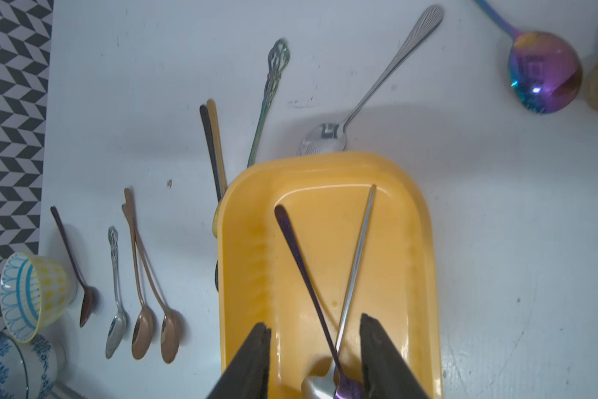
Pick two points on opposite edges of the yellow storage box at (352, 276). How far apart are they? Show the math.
True size: about 16.4 cm
Edge pixels: (219, 282), (435, 273)
Size in pixels = sqrt((435 - 219)^2 + (282 - 273)^2) = 216 px
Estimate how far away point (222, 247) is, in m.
0.21
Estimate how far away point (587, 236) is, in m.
0.17
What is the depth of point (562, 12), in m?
0.18
